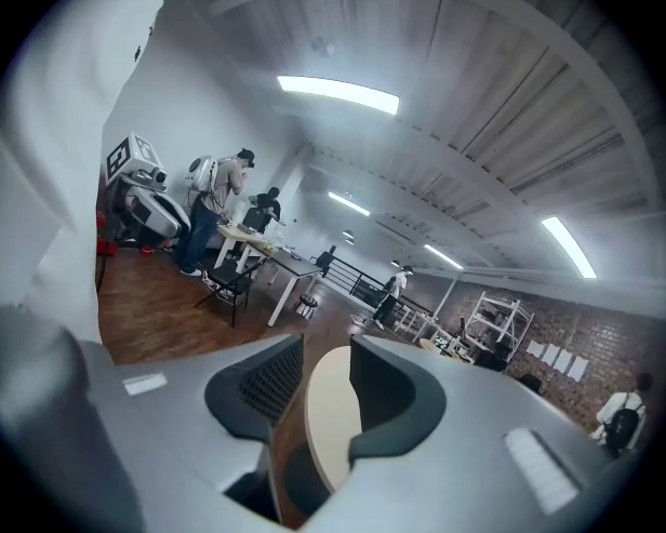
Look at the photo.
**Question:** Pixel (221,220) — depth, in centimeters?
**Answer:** approx. 149 centimeters

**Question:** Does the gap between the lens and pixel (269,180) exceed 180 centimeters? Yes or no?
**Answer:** yes

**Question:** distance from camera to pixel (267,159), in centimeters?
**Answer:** approx. 204 centimeters

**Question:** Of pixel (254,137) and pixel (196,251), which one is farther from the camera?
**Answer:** pixel (254,137)

